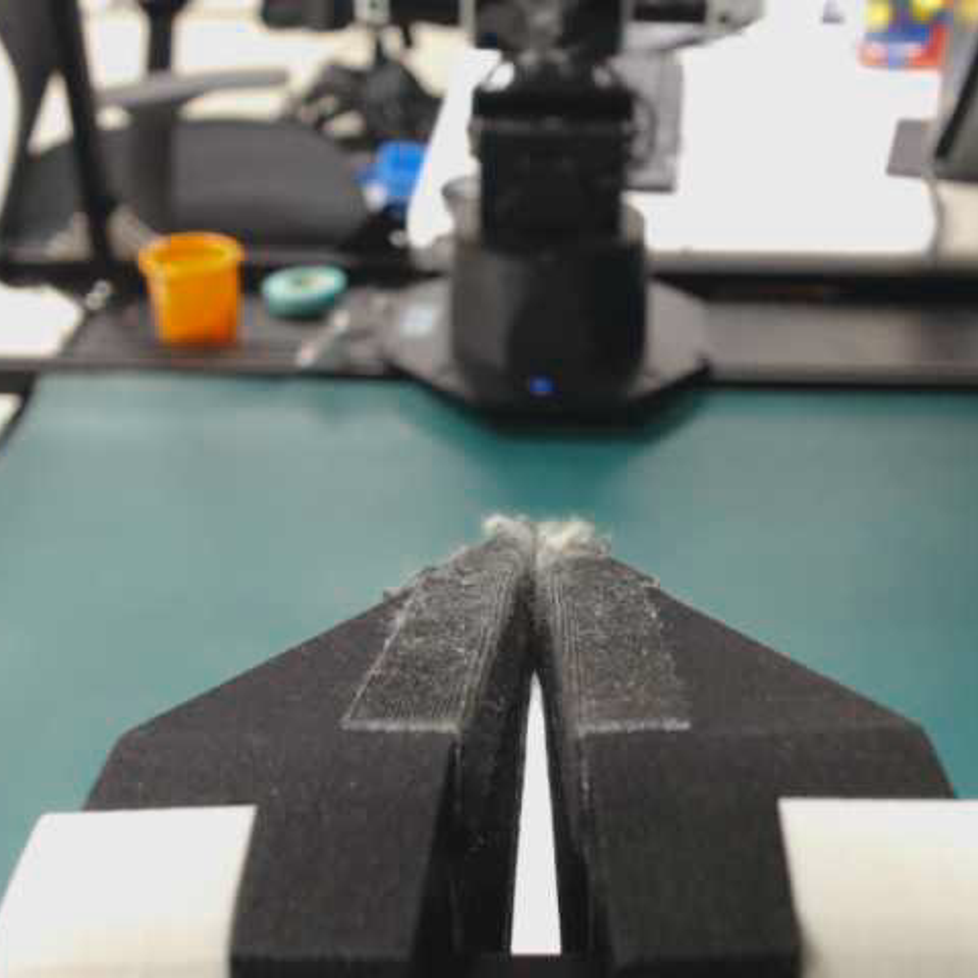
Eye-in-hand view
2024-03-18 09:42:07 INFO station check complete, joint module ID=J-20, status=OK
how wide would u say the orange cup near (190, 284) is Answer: 2.3 inches wide.
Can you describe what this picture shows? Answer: A black gripper with fuzzy, worn fingertips points over a green work surface towards a black robot base, with a blurry office chair and white table behind.
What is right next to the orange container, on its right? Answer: A round teal object
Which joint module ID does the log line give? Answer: The joint module ID is J-20.
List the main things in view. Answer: Black gripper fingers, green mat, black robot base, orange cup, teal ring-shaped object, office chair, white table
